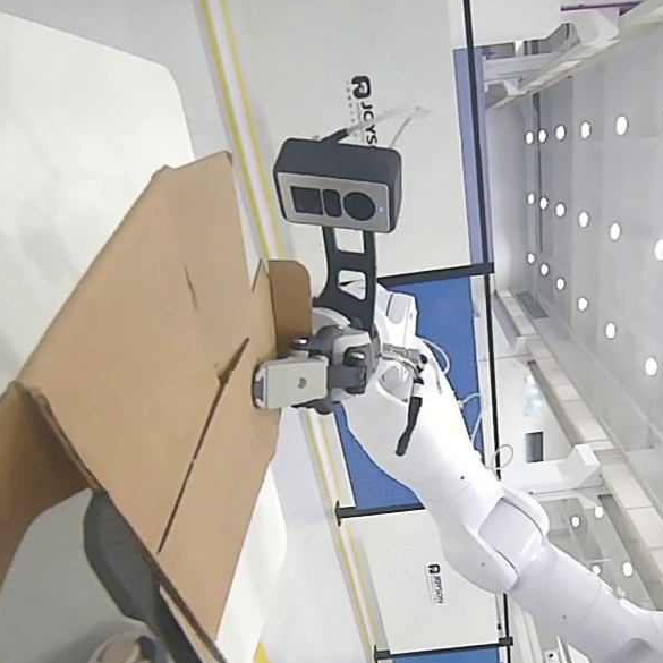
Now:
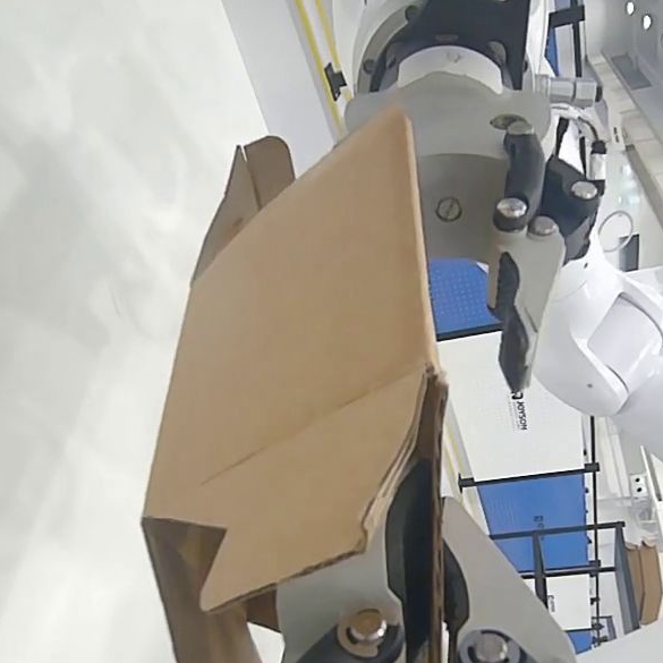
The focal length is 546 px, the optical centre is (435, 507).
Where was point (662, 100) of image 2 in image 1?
[557, 328]
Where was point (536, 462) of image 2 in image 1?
[452, 636]
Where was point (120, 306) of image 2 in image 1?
hidden
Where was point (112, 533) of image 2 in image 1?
out of view
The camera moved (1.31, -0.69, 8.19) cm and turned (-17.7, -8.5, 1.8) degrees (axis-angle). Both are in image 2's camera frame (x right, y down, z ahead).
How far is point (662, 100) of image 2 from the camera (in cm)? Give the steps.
Same point in image 1: (557, 328)
Lens distortion: too large to triangulate
Depth ≈ 611.0 cm
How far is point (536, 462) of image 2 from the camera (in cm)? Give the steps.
Same point in image 1: (452, 636)
Lens distortion: small
With the camera's turn undone = (452, 636) rotated by (17.7, 8.5, -1.8) degrees = (535, 463)
Disparity in x = 535 - 536 = -1 px, too small to triangulate
Depth ≈ 411.9 cm
